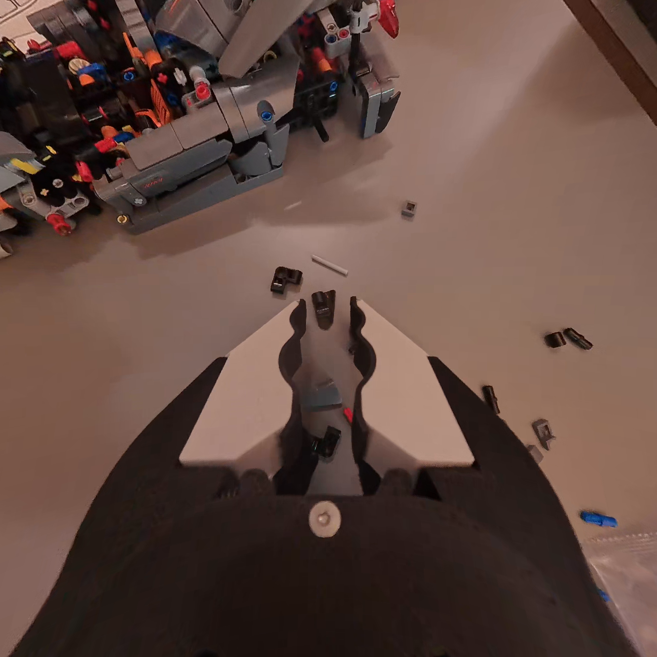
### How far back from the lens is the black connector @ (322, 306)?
16.2 centimetres.

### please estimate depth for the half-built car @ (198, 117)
13.2 centimetres.

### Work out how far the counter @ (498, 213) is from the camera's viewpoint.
18.2 centimetres.

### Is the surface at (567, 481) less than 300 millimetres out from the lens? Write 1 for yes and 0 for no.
1

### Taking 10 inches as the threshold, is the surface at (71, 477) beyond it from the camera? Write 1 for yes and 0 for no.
0

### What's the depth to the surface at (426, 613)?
4.0 centimetres.

